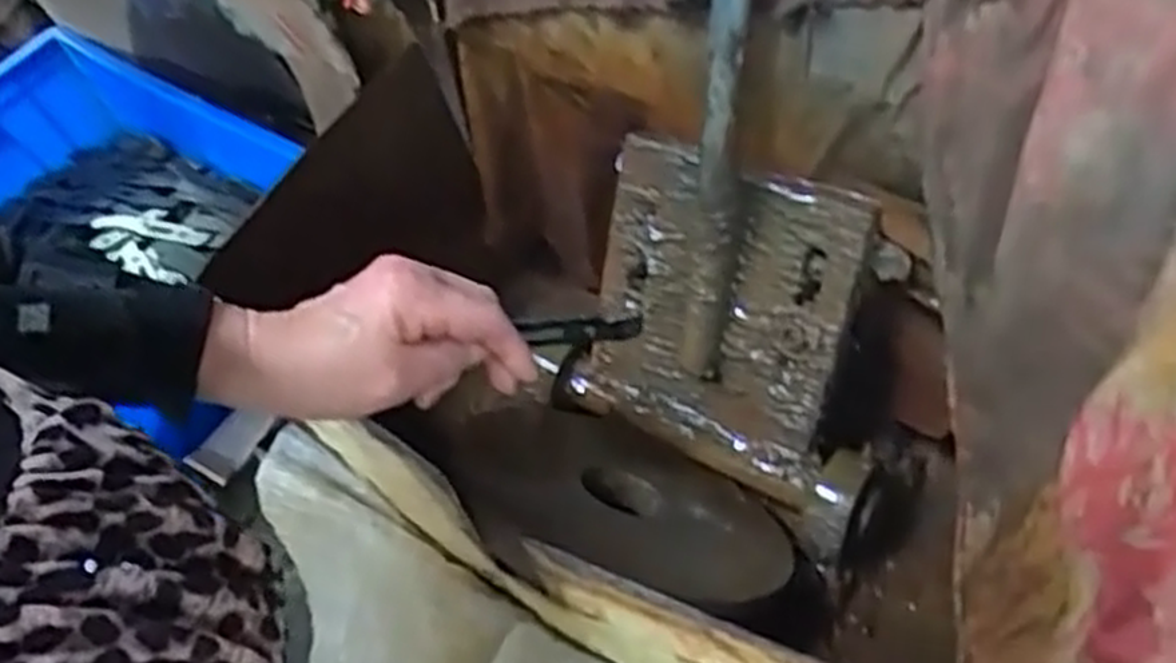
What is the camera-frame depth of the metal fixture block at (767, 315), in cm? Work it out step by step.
Opposite edges: (809, 181), (743, 484)
True span parallel to the image plane ≈ 17.9 cm
Span in pixels = √((809 - 743)² + (484 - 181)²) = 310 px
Focal length ≈ 1010 px
Distance = focal length · true span / span in pixels = 1010 · 17.9 / 310 = 58.3 cm
